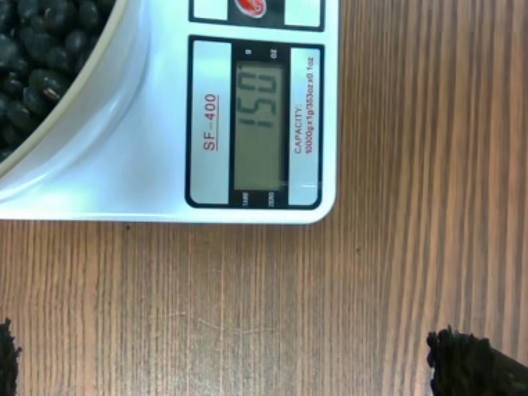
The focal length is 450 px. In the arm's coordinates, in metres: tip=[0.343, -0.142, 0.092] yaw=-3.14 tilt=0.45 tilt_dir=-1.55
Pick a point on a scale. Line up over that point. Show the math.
Scale: pixel (137, 200)
Where the gripper would land: (235, 267)
Error right in the picture ≈ -0.038 m
Error up in the picture ≈ 0.030 m
Picture right, in the arm's axes = (cos(yaw), sin(yaw)) = (cos(-3.14), sin(-3.14)) = (-1.000, -0.002)
Picture up, in the arm's axes = (-sin(yaw), cos(yaw)) = (0.002, -1.000)
Move = error right × picture right + error up × picture up = -0.038 × (-1.000, -0.002) + 0.030 × (0.002, -1.000) = (0.038, -0.030) m
Goal = tip + move = (0.343, -0.142) + (0.038, -0.030) = (0.381, -0.172) m
Distance to move = √(0.038² + (-0.030)²) = 0.048 m
Lined up to begin with (within 0.02 m)? 0.048 ≥ 0.02, so no
